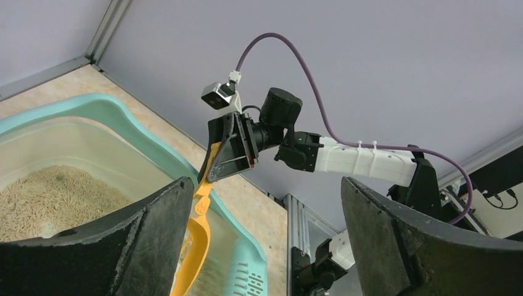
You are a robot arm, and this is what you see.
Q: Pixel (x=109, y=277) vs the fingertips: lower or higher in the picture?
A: lower
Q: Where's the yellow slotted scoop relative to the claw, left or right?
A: left
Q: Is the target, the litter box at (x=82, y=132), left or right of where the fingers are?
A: left
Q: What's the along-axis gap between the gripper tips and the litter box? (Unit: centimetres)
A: 21.7
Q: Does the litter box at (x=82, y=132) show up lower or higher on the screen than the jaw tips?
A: higher
